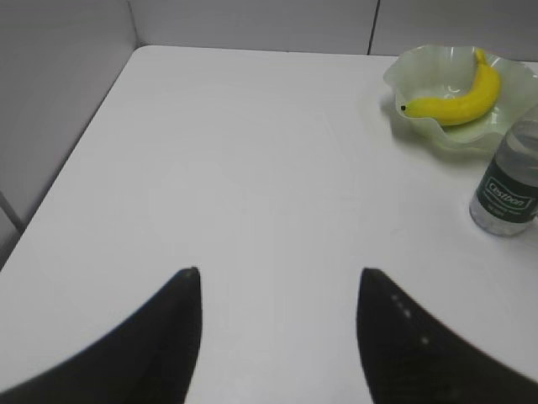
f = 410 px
In this picture, the bottle is left of the gripper or right? Answer: right
Tell me whether the jaws would still fall short of the bottle once pushed 130 millimetres along their axis. Return a boolean. Answer: true
